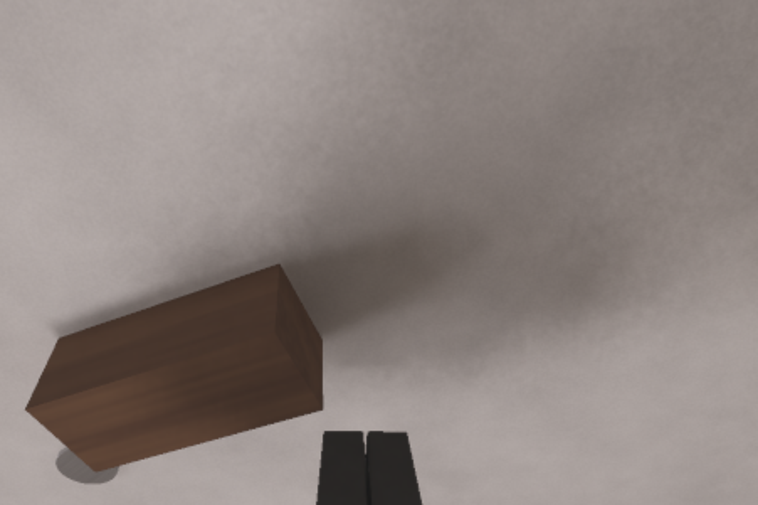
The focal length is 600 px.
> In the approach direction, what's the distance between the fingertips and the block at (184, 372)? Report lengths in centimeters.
~0.9 centimeters
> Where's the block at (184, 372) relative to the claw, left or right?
Left
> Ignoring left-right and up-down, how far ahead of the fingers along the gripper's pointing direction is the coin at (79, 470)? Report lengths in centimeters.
~3.0 centimeters
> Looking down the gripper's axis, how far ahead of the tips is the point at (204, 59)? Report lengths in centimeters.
~3.6 centimeters
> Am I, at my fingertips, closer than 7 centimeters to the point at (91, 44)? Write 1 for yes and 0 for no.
0
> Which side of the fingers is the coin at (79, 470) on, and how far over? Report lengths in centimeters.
Left: 9.2 centimeters
